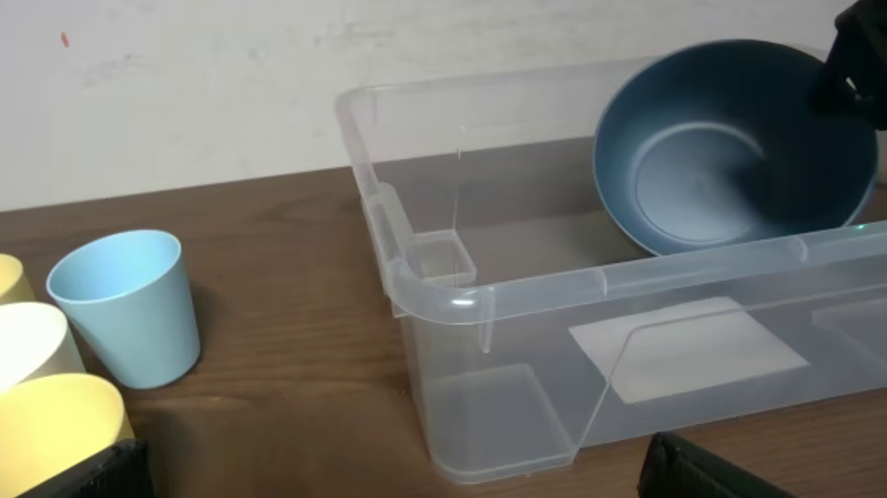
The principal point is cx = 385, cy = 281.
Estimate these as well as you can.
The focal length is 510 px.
- How is the white cup positioned relative to the gripper's fingertips? Answer with x, y, z in m, where the camera axes are x right, y down, z forward.
= [-0.211, 0.002, 0.188]
